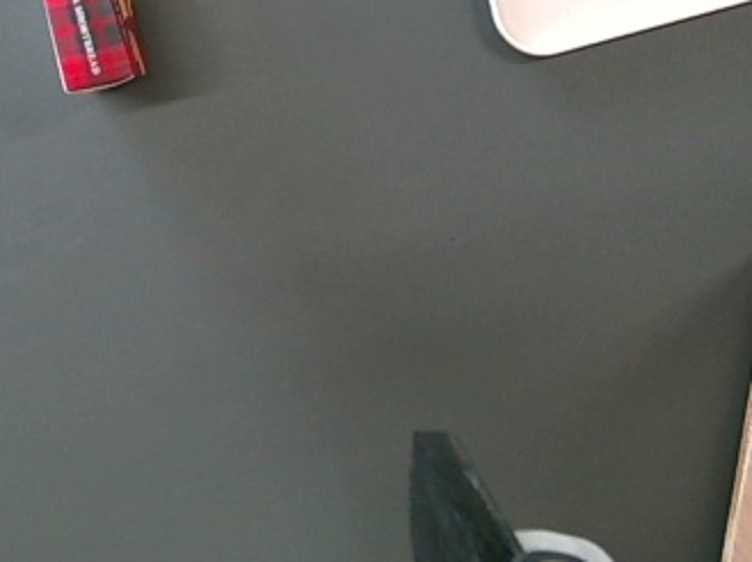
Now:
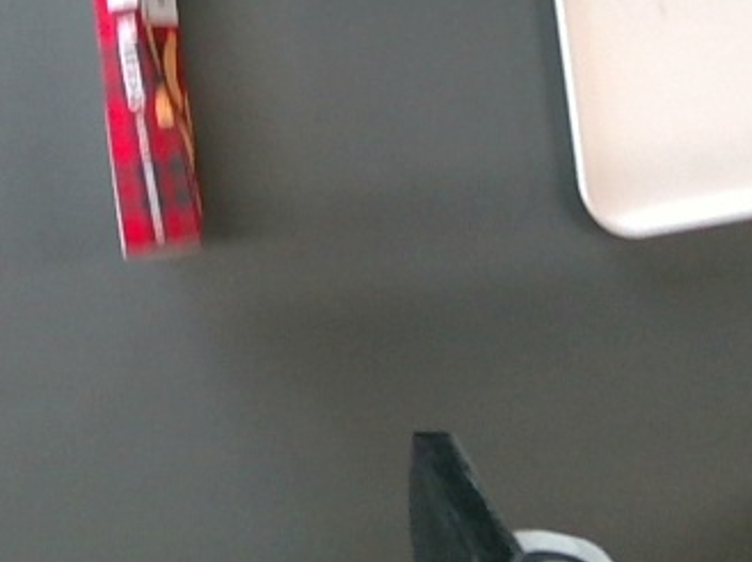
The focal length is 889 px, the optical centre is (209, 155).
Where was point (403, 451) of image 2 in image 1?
[355, 283]
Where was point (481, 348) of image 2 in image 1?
[418, 179]
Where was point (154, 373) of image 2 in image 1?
[116, 230]
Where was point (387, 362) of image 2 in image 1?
[332, 200]
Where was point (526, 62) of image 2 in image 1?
out of view
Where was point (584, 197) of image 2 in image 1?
[499, 27]
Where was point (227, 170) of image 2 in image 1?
[165, 32]
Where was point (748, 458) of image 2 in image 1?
[681, 261]
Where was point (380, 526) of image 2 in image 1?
[341, 357]
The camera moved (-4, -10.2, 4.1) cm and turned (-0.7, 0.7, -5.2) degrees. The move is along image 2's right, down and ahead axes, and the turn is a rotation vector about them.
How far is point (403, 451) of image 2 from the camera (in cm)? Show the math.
Same point in image 1: (355, 283)
Lens distortion: small
With the camera's turn undone = (355, 283) rotated by (0.7, -0.7, 5.2) degrees = (332, 284)
Parallax in y = 284 - 451 = -167 px
Pixels from centre = 284 - 155 = 129 px
Depth = (focal length * move down - pixels from centre * move ahead) / parallax = (889 * (-10.2) - 129 * 4.1) / (-167) = (-9067.8 - 528.9) / (-167) = -9596.7 / (-167) = 57.5 cm
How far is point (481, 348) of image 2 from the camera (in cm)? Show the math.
Same point in image 1: (418, 179)
Lens distortion: small
With the camera's turn undone = (418, 179) rotated by (0.7, -0.7, 5.2) degrees = (404, 186)
Parallax in y = 186 - 348 = -162 px
Pixels from centre = 186 - 155 = 31 px
Depth = (focal length * move down - pixels from centre * move ahead) / parallax = (889 * (-10.2) - 31 * 4.1) / (-162) = (-9067.8 - 127.1) / (-162) = -9194.9 / (-162) = 56.8 cm
